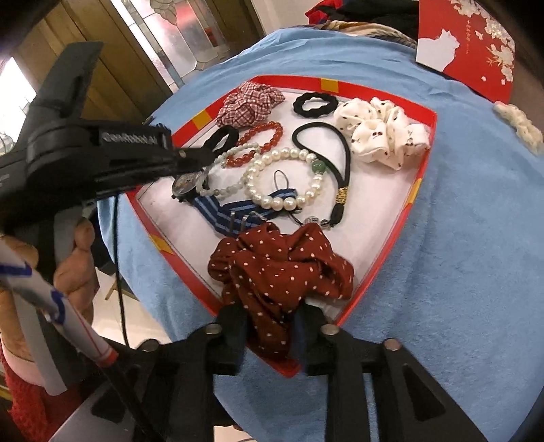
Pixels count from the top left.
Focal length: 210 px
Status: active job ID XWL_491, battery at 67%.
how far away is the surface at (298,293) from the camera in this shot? around 10 centimeters
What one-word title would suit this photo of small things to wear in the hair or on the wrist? Accessories
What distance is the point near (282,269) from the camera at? around 10 centimeters
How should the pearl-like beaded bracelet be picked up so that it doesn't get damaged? Lift it gently without pulling hard, so the string of beads doesn't snap.
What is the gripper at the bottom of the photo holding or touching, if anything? It is gripping a dark reddish-brown scrunchie.
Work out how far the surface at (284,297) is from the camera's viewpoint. around 9 centimeters
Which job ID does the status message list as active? The active job ID is XWL_491.
